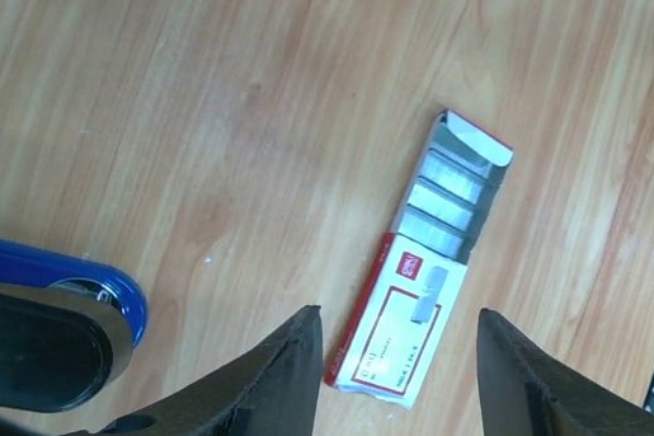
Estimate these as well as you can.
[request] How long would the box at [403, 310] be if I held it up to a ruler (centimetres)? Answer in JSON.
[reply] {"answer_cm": 12.1}
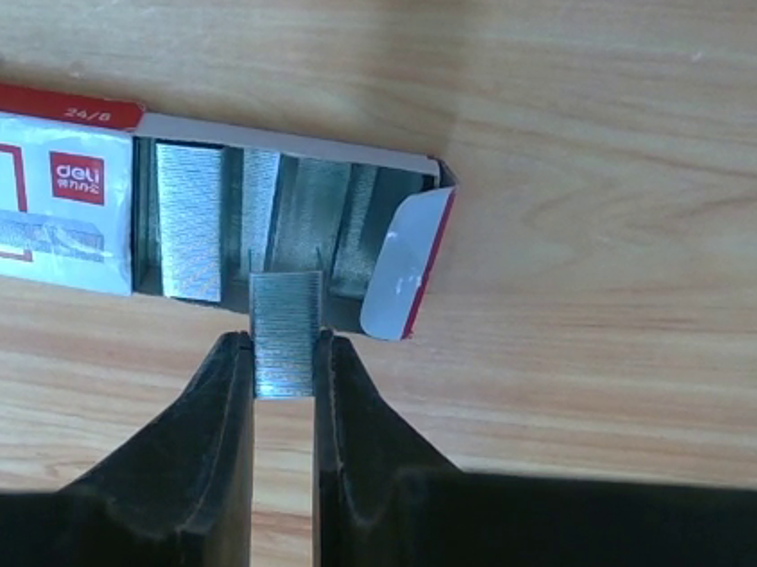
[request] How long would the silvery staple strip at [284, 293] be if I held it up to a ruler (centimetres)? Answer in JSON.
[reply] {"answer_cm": 2.2}
